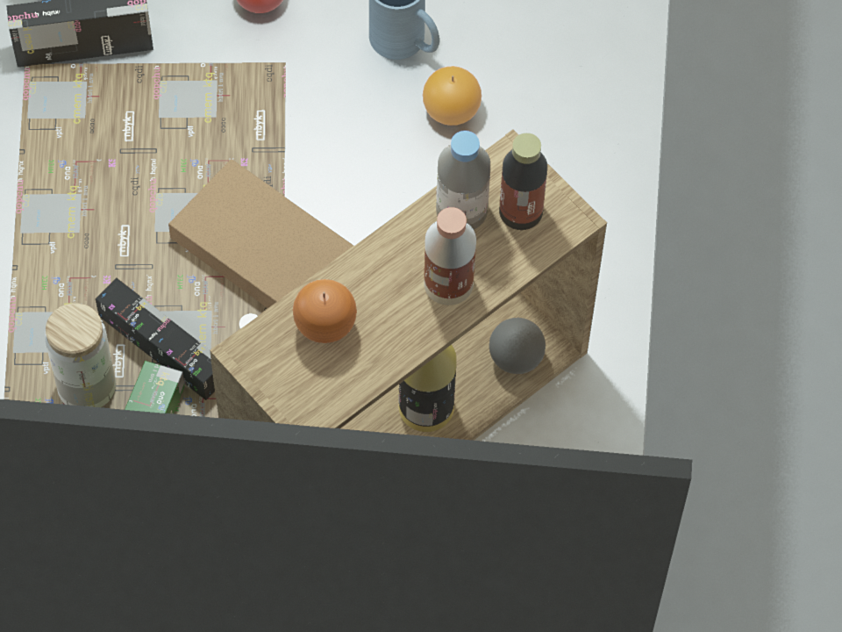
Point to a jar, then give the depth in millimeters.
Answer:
(80, 355), 2980 millimeters

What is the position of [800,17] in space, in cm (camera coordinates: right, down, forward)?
(59.4, -46.7, 413.6)

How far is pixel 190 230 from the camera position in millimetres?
3179

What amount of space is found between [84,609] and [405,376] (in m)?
0.462

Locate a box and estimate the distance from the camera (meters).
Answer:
[77,30], 3.277 meters

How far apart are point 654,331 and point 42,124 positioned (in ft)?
3.403

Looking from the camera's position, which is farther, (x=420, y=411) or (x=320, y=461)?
(x=420, y=411)

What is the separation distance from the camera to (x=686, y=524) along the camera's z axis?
3734 millimetres

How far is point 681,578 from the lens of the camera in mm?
3696

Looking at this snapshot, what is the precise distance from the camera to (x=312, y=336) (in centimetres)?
276.7

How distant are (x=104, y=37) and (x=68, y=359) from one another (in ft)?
1.660

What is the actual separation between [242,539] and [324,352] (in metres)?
0.226

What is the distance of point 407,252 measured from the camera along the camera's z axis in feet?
9.360

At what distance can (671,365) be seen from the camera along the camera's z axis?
12.632ft

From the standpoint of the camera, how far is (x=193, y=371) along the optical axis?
10.105 ft

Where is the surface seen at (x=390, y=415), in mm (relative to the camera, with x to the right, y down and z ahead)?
(-35, 117, 3097)

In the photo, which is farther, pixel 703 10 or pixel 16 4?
pixel 703 10

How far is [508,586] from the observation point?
2752 mm
